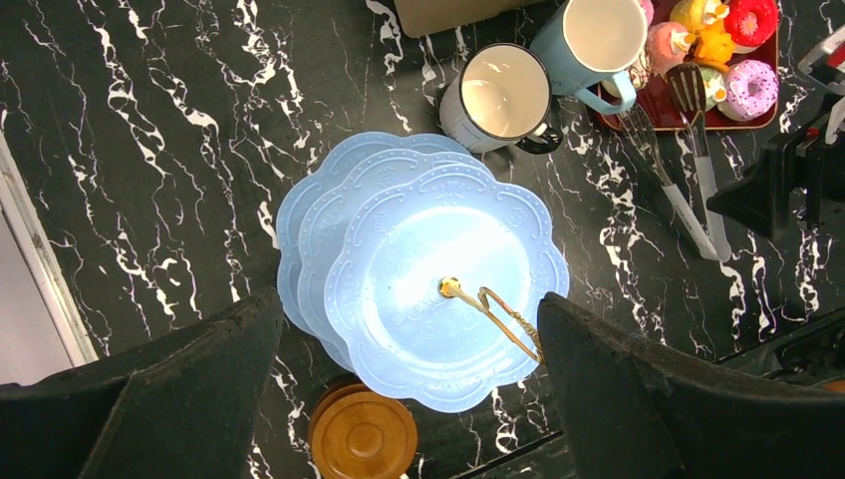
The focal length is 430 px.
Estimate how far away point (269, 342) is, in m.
0.137
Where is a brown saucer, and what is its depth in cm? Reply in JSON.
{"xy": [365, 429], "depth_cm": 45.1}
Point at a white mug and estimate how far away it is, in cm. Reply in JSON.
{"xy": [494, 105], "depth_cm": 39.0}
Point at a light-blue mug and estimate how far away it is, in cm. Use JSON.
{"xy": [588, 44], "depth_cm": 38.8}
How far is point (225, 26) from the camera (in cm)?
43.9
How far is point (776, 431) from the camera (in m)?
0.051
